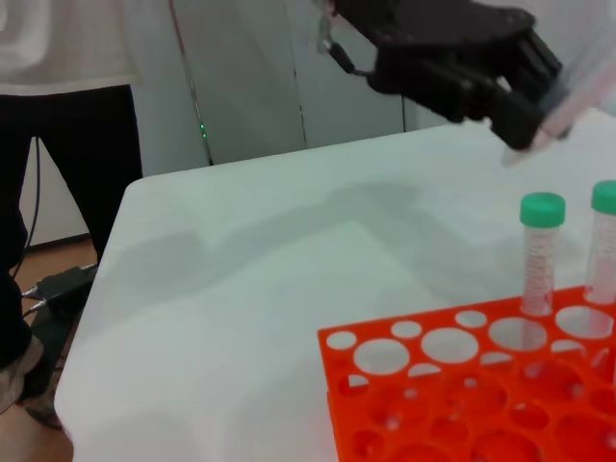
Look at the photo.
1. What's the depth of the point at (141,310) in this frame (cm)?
about 48.4 cm
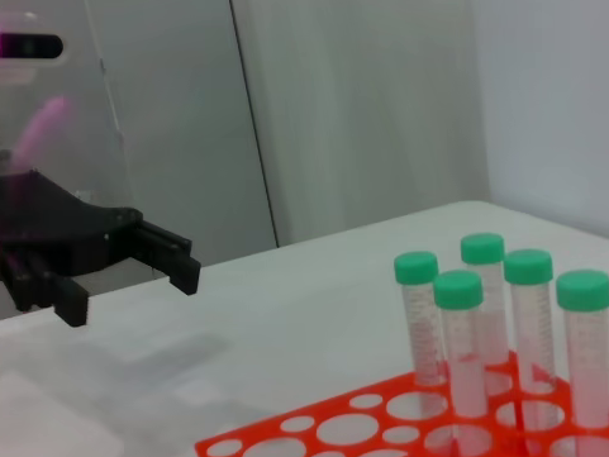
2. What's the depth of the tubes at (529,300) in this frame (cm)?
about 35.5 cm
